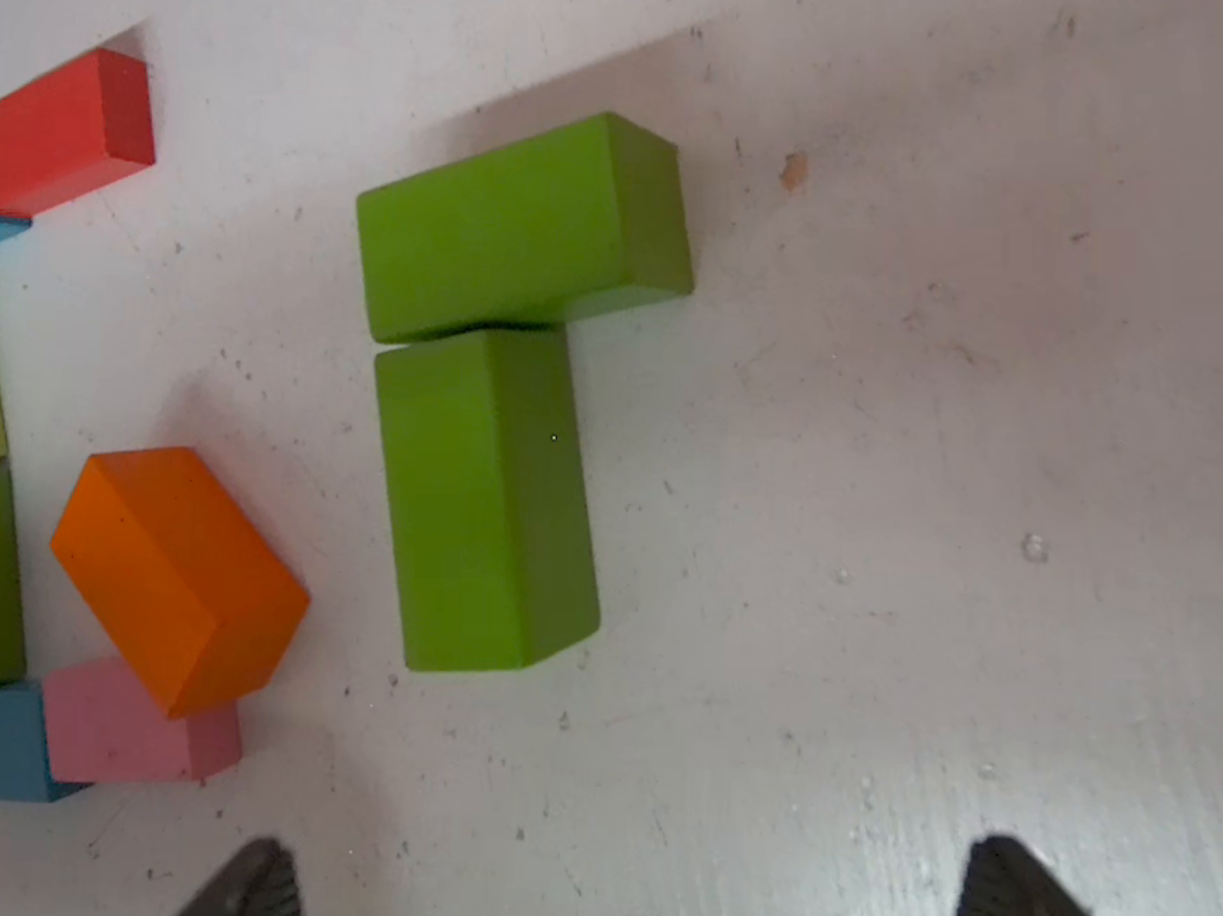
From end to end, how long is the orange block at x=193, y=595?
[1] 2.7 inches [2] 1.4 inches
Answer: [1] 2.7 inches
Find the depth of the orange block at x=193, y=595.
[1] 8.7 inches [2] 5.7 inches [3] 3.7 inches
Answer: [1] 8.7 inches
